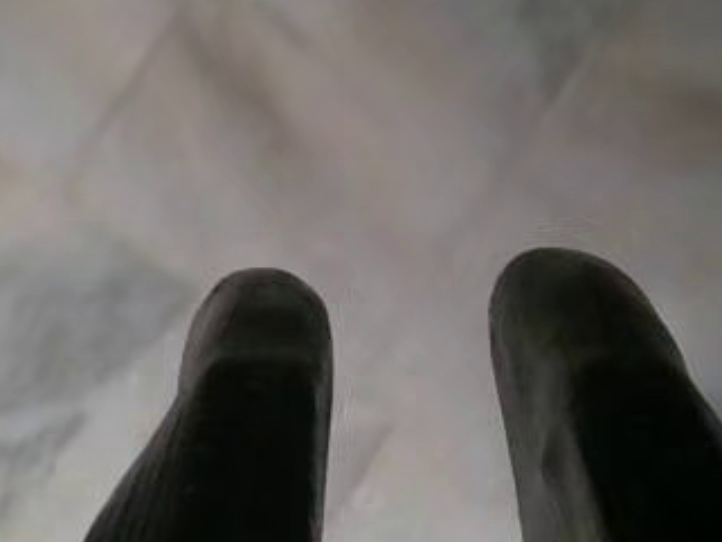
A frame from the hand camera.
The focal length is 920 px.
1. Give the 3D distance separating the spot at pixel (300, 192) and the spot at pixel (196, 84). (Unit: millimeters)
119 millimeters.
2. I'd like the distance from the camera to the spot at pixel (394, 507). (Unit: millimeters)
665 millimeters.
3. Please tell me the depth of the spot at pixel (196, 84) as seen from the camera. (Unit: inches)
28.2 inches.
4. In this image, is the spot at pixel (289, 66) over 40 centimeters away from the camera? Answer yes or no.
Yes.
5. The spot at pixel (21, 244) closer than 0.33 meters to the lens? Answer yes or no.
No.
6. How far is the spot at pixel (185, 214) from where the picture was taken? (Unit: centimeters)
70.5 centimeters.
